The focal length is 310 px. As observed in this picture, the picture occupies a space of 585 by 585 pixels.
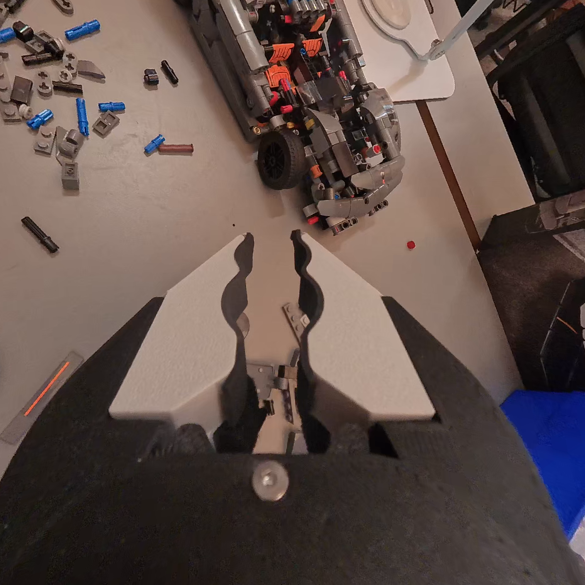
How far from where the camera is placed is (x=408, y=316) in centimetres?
9.1

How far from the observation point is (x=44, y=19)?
0.575 feet

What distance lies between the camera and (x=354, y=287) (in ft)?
0.327

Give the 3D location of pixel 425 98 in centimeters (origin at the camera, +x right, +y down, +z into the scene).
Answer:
(15.5, -22.9, 35.4)

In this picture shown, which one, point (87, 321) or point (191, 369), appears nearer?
point (191, 369)

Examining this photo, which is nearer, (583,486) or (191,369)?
(191,369)

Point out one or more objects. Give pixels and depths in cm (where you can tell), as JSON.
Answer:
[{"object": "red stud", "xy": [410, 245], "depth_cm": 31.3}, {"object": "grey strip", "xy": [44, 392]}]

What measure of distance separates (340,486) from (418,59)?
0.458 m

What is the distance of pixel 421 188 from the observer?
1.105ft

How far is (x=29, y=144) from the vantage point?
168 mm

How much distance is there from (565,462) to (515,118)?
3.832ft

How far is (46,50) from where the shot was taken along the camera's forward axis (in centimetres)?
17.2

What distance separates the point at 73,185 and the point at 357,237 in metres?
0.221

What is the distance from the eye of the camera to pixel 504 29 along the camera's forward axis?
1.440 m

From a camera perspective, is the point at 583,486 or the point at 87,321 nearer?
the point at 87,321

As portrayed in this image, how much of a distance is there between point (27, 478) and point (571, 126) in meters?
1.319

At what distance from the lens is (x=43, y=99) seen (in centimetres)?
17.3

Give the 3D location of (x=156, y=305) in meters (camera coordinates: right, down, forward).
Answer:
(-0.040, 0.003, 0.089)
